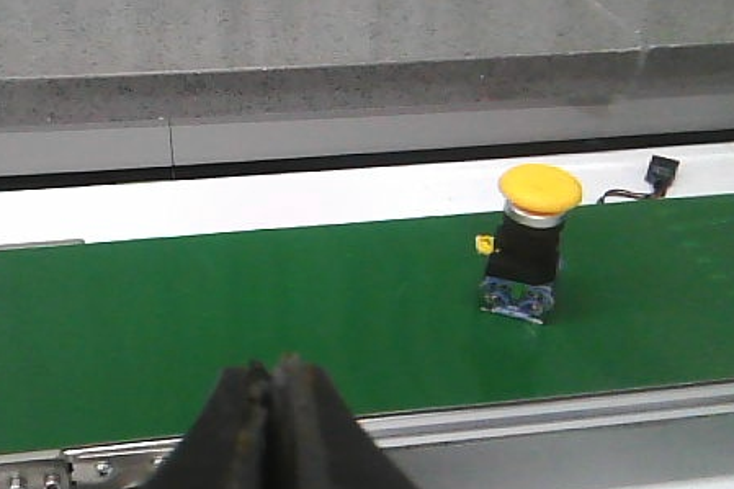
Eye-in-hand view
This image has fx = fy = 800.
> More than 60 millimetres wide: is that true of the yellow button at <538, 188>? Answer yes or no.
No.
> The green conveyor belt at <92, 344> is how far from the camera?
40.0 centimetres.
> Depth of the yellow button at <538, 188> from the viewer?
37.9 centimetres.
